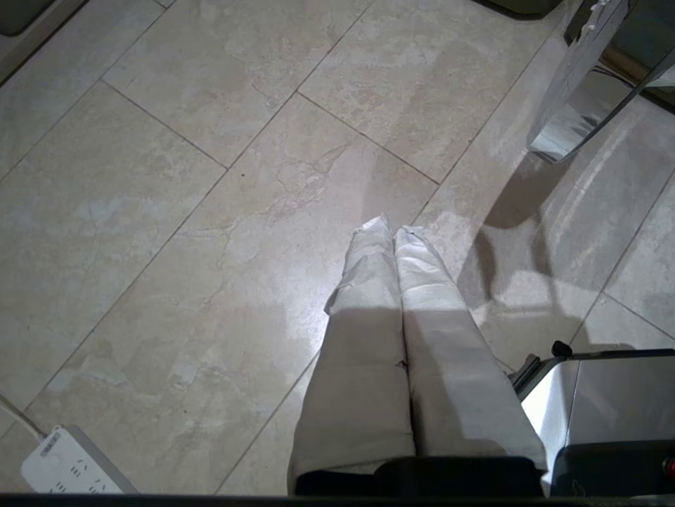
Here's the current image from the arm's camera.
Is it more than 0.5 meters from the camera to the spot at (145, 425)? yes
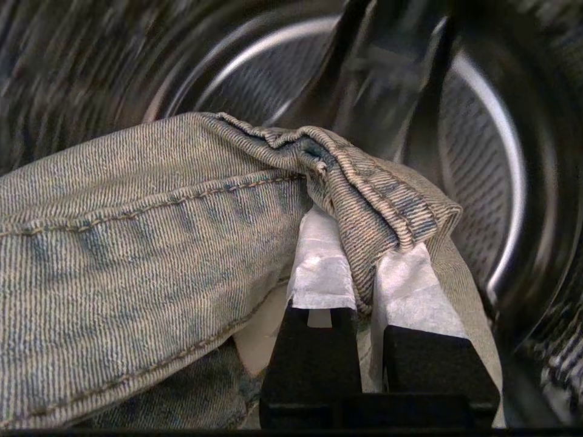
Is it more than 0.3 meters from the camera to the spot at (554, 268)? yes
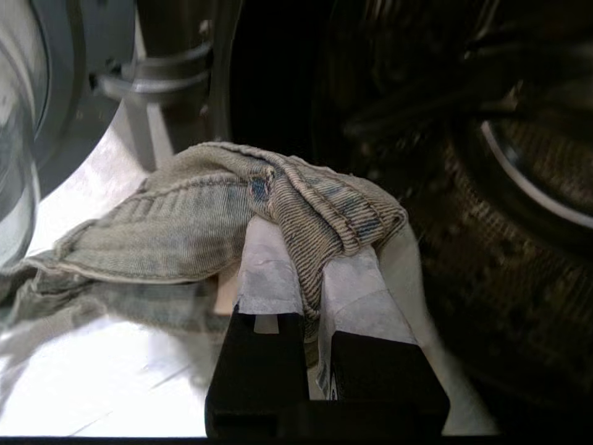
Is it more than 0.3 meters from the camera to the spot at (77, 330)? yes
